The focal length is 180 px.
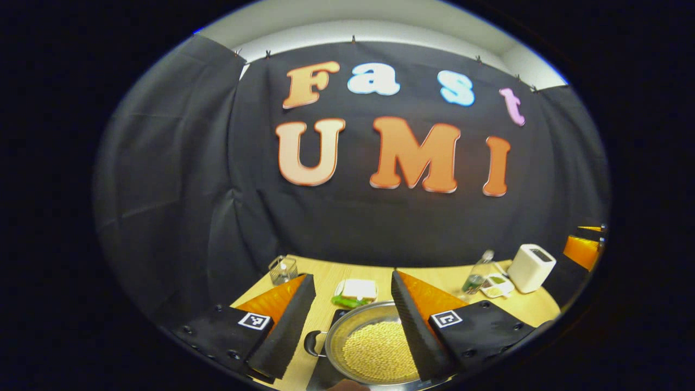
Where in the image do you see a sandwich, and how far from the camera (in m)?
(355, 291), 0.465 m

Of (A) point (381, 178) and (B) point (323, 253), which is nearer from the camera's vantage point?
(A) point (381, 178)

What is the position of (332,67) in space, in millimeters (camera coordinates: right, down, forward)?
(-66, -661, 576)

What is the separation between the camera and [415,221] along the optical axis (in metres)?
0.66

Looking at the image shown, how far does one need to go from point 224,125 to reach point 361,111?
64.1cm

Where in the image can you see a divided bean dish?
(495, 285)

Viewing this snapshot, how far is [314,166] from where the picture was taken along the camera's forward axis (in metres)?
0.67

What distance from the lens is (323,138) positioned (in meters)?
0.63

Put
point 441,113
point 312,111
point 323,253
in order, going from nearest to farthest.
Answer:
point 441,113
point 312,111
point 323,253

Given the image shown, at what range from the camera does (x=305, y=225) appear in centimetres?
75.4

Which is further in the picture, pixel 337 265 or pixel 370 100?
pixel 337 265

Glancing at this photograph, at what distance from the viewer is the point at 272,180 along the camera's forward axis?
726mm

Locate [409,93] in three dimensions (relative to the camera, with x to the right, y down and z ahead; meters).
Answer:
(0.246, -0.461, 0.537)

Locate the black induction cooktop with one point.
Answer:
(321, 376)

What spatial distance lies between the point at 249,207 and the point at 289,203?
201 millimetres

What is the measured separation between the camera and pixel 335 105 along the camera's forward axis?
1.968 feet

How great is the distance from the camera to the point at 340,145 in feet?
2.05

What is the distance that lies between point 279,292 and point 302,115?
718mm

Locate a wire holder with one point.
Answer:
(283, 269)

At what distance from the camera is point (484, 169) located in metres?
0.54

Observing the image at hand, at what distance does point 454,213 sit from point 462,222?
0.211 feet

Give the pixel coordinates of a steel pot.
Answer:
(355,321)
